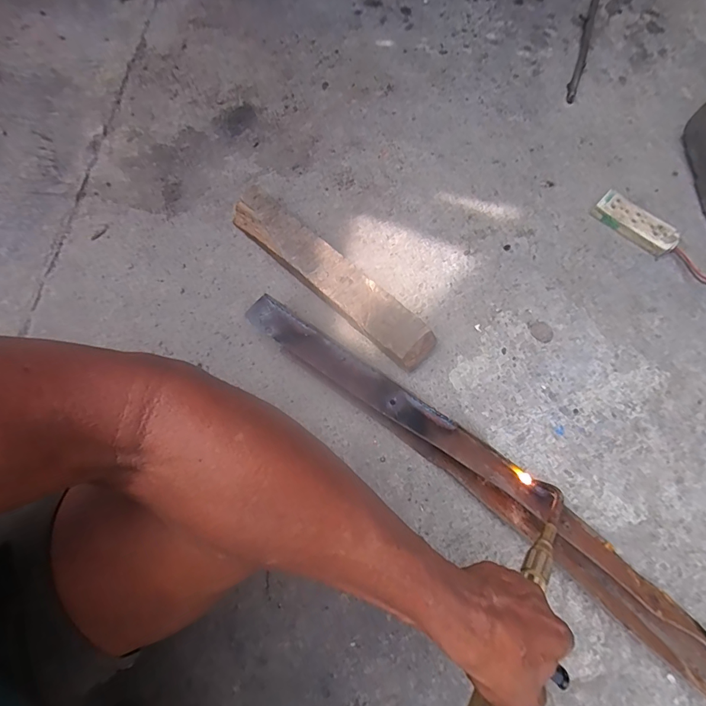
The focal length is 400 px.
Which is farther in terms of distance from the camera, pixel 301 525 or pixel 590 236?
pixel 590 236

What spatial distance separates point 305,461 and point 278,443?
1.9cm

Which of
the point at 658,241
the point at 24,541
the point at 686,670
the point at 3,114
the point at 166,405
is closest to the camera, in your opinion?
the point at 166,405

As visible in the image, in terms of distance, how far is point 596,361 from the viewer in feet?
2.014

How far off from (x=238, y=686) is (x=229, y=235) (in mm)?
646

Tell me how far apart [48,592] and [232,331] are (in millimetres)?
418

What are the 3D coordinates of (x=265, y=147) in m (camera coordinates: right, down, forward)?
(-0.164, -0.386, 0.745)

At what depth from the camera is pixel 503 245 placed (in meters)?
0.681

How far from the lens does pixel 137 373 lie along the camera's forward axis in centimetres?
19.5

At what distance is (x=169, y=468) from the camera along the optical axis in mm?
192

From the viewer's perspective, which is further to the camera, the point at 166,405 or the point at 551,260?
the point at 551,260

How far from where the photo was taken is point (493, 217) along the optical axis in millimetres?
698

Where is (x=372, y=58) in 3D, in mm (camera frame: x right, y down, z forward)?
(40, -611, 826)

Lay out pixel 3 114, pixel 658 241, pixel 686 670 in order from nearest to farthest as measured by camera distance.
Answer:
pixel 686 670, pixel 658 241, pixel 3 114

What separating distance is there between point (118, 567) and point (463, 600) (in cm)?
21.4

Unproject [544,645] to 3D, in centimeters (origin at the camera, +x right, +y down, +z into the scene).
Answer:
(13.0, 19.9, 27.0)

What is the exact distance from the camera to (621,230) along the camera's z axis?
0.674 m

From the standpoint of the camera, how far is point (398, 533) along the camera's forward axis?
24.0 centimetres

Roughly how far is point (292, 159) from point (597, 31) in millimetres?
700

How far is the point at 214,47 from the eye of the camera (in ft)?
2.704

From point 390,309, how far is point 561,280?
0.983ft

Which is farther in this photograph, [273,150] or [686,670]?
[273,150]

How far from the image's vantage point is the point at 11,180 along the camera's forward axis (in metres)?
0.694
